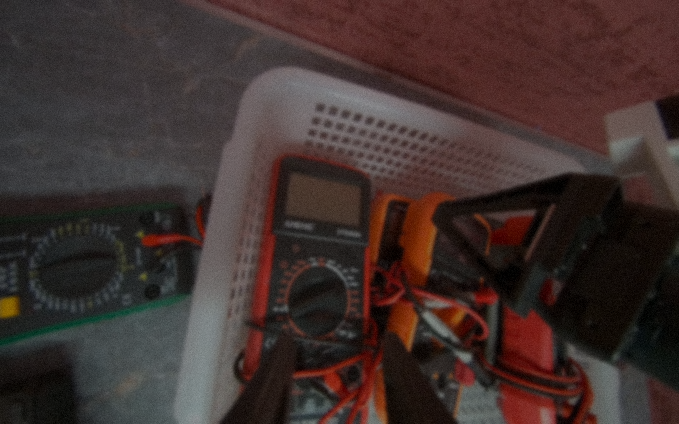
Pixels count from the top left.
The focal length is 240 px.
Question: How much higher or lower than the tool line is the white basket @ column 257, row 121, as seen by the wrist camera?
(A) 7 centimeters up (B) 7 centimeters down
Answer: A

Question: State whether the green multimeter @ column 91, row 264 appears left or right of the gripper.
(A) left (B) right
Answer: A

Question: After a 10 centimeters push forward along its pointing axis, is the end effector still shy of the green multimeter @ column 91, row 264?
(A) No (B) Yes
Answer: A

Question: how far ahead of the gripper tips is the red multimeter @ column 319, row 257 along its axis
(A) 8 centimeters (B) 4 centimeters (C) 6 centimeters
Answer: A

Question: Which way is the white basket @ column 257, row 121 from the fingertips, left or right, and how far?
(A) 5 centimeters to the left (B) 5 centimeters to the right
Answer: A

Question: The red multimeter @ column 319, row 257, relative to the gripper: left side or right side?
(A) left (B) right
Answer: A

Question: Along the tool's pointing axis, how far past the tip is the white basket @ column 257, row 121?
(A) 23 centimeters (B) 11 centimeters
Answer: B

